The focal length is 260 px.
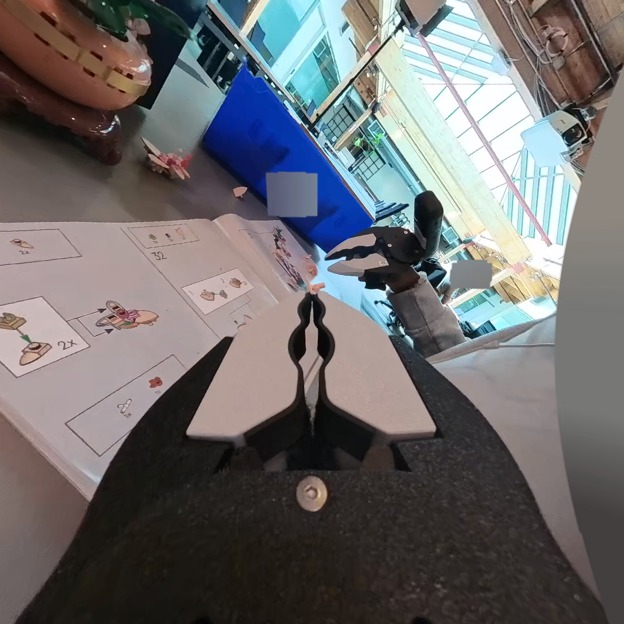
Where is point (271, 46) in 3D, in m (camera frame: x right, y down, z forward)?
(-0.698, -4.607, 4.551)

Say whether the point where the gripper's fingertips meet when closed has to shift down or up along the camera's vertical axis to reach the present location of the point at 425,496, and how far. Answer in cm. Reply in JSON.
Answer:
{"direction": "down", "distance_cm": 4.3}

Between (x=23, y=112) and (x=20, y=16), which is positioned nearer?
(x=20, y=16)

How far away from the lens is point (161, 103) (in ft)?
1.107

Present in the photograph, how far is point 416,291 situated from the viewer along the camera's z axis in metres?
0.441

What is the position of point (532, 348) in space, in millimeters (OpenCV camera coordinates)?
(201, 33, 238)

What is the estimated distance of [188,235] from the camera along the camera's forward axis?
218mm

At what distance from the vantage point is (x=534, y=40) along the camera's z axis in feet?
9.574

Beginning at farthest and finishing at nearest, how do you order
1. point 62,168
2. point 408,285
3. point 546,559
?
point 408,285, point 62,168, point 546,559

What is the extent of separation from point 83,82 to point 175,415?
19.6 cm

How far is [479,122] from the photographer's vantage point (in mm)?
4894

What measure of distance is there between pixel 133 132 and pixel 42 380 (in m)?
0.254

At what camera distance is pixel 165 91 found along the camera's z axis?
0.373 m

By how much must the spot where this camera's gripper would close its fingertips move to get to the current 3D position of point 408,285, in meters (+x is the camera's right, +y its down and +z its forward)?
(0.159, -0.036, 0.290)

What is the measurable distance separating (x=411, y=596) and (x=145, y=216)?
23.5cm

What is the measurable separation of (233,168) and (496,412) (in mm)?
416

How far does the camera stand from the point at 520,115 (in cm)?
422.0

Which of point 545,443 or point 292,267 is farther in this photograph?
point 292,267

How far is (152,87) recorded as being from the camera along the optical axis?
0.272 metres

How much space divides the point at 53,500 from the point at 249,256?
226 mm

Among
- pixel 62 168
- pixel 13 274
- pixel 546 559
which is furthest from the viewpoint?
pixel 62 168

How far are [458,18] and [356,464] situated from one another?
6.874 metres

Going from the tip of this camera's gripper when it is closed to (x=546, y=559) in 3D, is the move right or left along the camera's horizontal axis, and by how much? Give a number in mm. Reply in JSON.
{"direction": "right", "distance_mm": 40}

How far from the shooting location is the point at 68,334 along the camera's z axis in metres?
0.113

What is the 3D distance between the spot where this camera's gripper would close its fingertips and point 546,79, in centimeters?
479.6

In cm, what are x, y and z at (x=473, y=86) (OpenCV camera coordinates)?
(285.7, -399.9, 464.5)

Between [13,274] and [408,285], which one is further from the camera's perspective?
[408,285]
